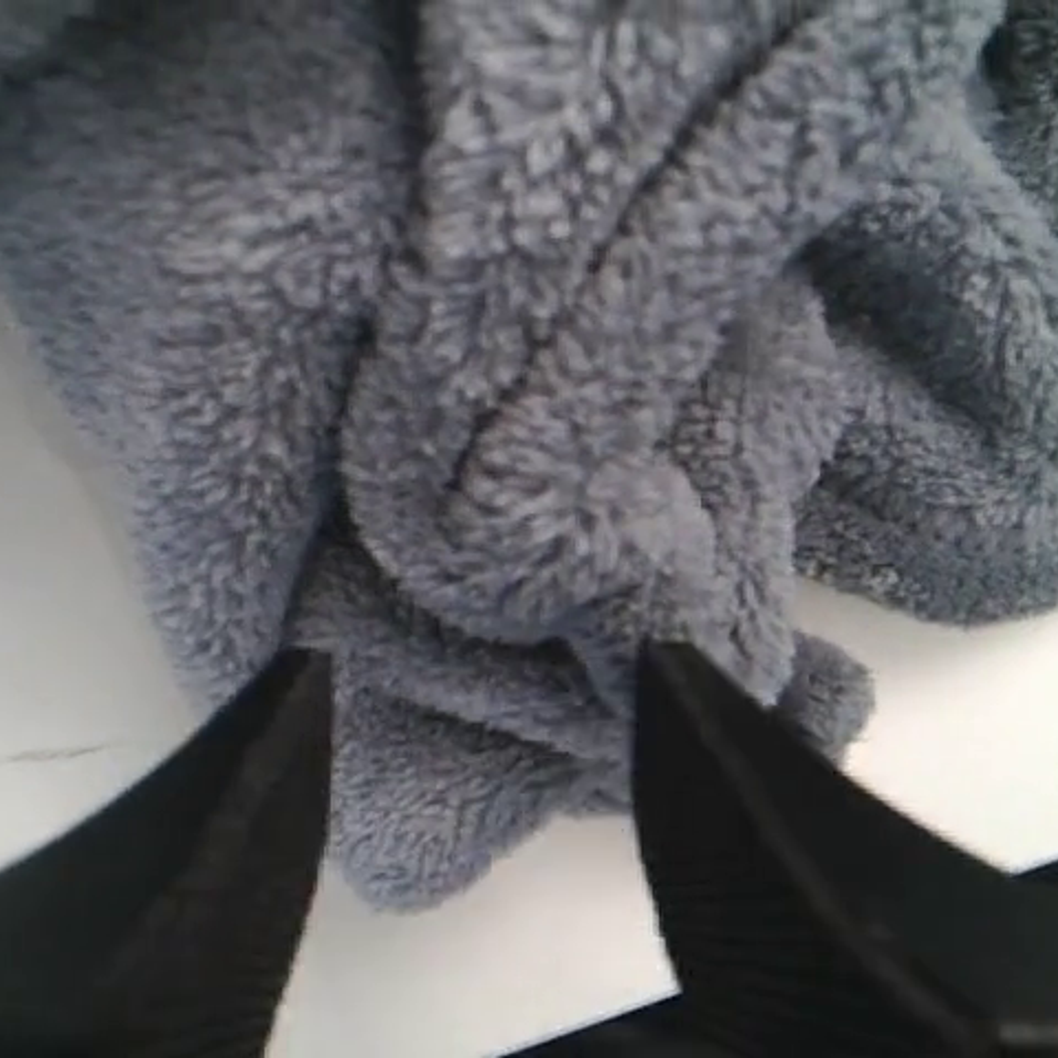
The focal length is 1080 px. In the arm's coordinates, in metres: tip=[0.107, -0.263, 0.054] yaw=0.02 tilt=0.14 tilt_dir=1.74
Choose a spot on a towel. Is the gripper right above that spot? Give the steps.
Towel: at (488, 340)
Where the gripper would land: (492, 700)
Offset right in the image ≈ -0.001 m
Offset up in the image ≈ 0.048 m
Image right, in the arm's axes = (cos(yaw), sin(yaw)) = (cos(0.02), sin(0.02)) = (1.000, 0.020)
Image up, in the arm's axes = (-sin(yaw), cos(yaw)) = (-0.020, 1.000)
Move = offset right × image right + offset up × image up = -0.001 × (1.000, 0.020) + 0.048 × (-0.020, 1.000) = (-0.002, 0.048) m
Goal = tip + move = (0.107, -0.263) + (-0.002, 0.048) = (0.105, -0.215) m
Length of the move = √((-0.002)² + 0.048²) = 0.048 m
Lined up (within 0.02 m)? 0.048 ≥ 0.02, so no
